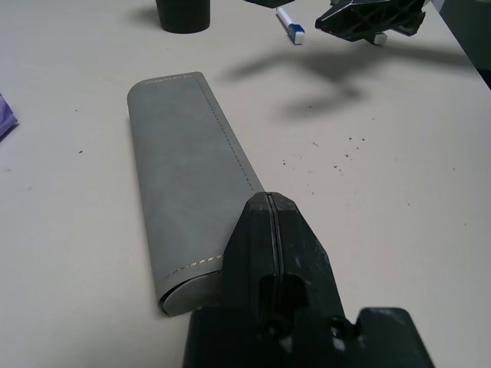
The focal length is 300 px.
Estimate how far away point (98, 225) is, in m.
0.161
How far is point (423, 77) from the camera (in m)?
0.301
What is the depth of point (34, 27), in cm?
38.0
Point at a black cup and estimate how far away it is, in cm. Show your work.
Location: (179, 15)
Opposite edges: (159, 16), (209, 16)
Span in pixels = 209 - 159 = 50 px
Real span ≈ 6.3 cm
Distance from the camera = focal length × real span / span in pixels = 300 × 6.3 / 50 = 37.8 cm
